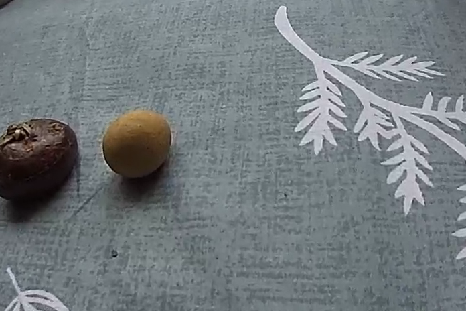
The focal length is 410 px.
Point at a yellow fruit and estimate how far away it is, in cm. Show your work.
Location: (137, 142)
Endpoints: (103, 158), (171, 130)
Span in pixels = √((171 - 103)² + (158 - 130)²) = 74 px
Physical span ≈ 2.8 cm
Depth = focal length · physical span / span in pixels = 410 · 2.8 / 74 = 15.5 cm
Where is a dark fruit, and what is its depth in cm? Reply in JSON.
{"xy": [33, 159], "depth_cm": 15.1}
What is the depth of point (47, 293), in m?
0.13
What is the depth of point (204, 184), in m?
0.15
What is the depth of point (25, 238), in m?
0.15
